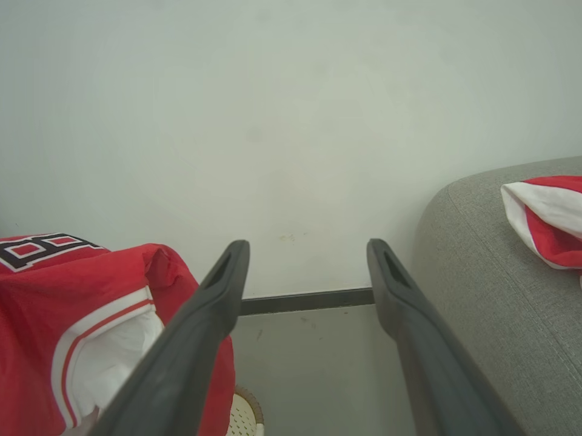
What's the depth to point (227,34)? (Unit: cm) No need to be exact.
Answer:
44 cm
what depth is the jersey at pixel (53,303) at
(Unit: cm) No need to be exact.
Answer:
21 cm
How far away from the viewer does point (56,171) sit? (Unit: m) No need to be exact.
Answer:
0.60 m
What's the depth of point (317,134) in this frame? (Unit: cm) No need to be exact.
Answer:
50 cm
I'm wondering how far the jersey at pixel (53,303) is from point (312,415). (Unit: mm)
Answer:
461 mm
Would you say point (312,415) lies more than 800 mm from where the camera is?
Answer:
nope
